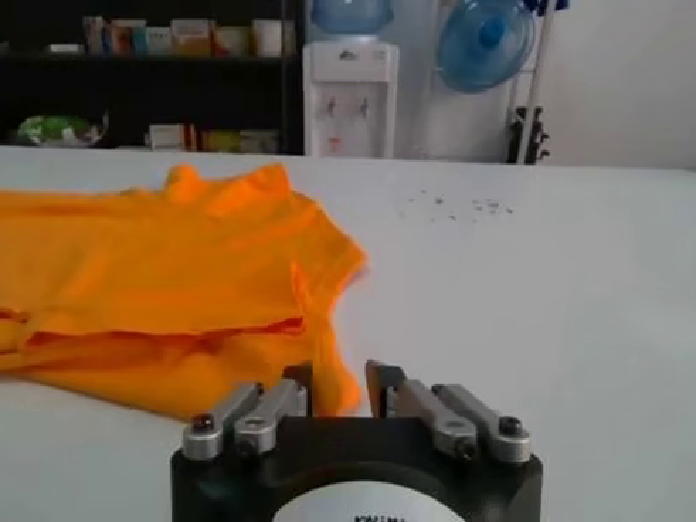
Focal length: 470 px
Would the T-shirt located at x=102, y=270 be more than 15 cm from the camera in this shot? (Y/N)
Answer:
Y
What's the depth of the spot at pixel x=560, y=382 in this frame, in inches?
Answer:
11.0 in
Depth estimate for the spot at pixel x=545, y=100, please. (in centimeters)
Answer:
181.3 cm
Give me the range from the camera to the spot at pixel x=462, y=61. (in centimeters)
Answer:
143.1 cm
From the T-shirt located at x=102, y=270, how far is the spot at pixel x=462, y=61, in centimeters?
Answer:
134.8 cm
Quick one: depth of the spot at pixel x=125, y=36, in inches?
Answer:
68.8 in
